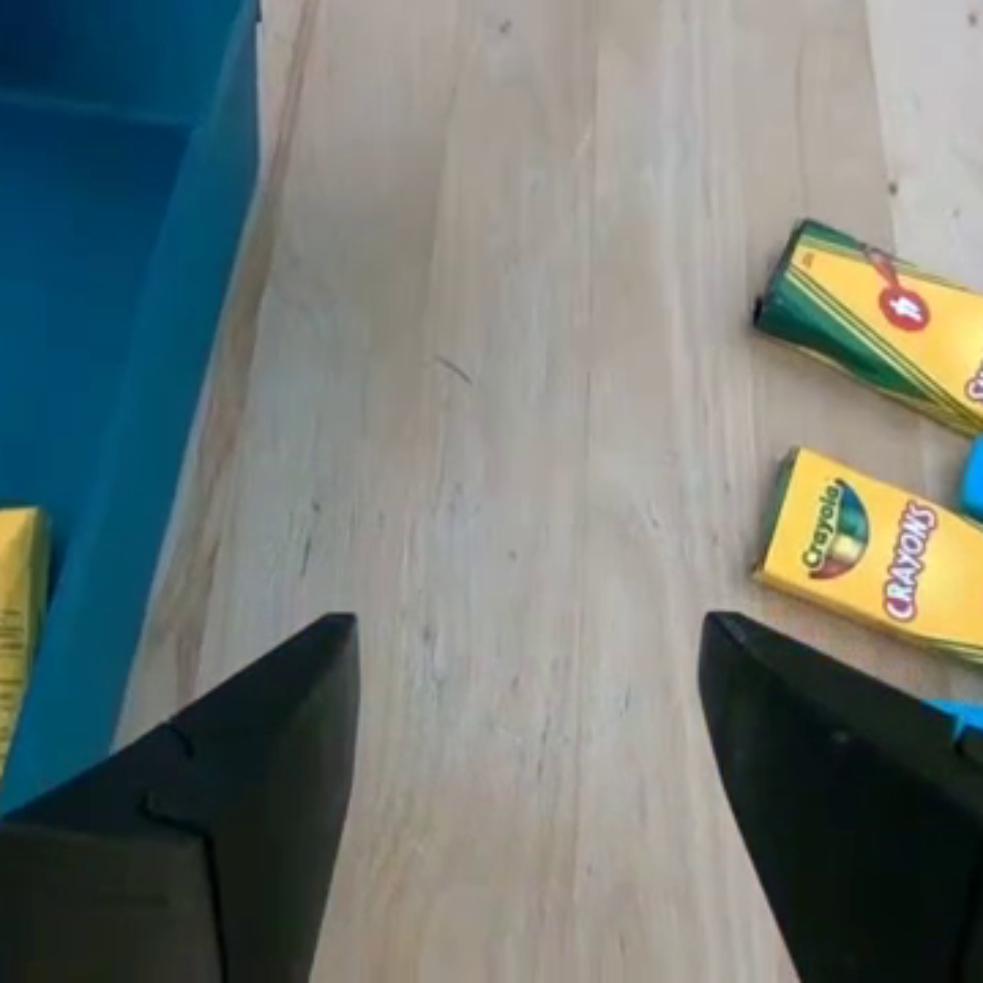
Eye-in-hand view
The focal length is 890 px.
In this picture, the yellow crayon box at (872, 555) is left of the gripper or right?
From what I can see, right.
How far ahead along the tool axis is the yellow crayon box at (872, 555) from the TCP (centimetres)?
10.6 cm forward.
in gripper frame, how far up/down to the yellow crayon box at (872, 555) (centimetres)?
The gripper should go 3.6 cm down.
